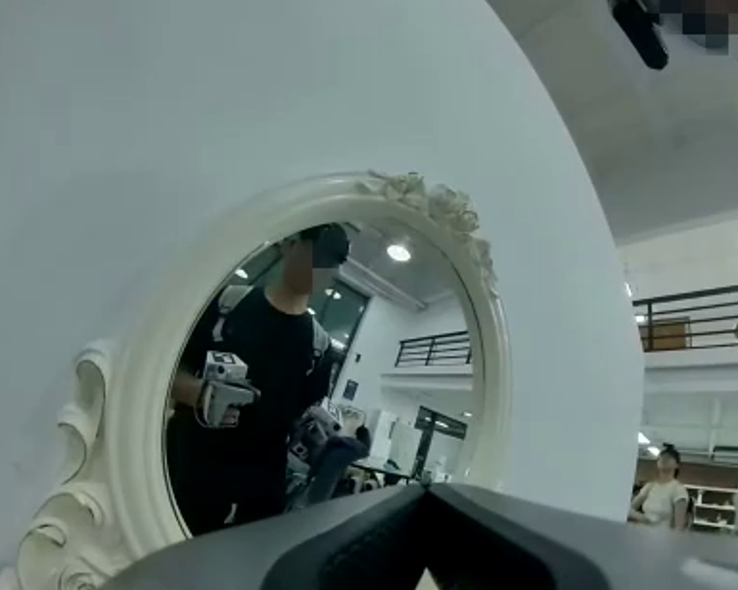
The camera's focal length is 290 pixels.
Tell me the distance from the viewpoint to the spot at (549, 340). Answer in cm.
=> 60.6
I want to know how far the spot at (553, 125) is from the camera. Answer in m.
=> 1.048
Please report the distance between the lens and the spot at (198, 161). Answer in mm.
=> 316
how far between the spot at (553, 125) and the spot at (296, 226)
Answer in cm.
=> 129.9
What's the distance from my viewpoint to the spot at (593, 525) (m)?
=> 0.049
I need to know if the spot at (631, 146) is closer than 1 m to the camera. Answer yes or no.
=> no
